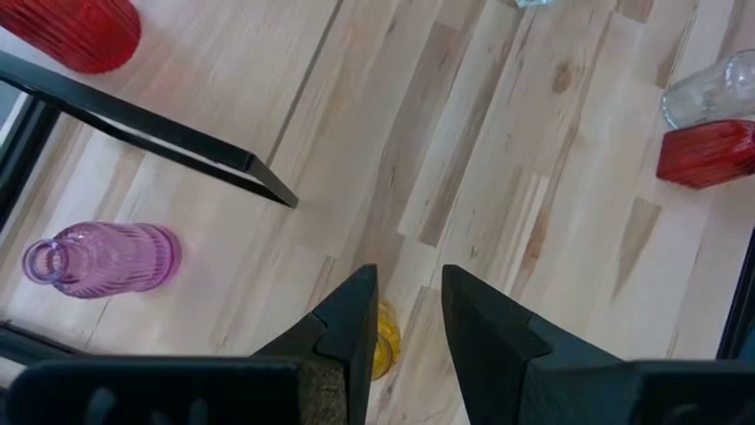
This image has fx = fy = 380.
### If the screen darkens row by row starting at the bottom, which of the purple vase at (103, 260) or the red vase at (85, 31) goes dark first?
the purple vase

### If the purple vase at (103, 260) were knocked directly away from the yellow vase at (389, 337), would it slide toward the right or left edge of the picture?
left

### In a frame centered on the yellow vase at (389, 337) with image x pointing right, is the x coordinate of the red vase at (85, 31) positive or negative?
negative

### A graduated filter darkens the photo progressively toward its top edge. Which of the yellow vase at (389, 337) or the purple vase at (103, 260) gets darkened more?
the purple vase

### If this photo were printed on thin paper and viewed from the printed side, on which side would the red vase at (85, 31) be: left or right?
left

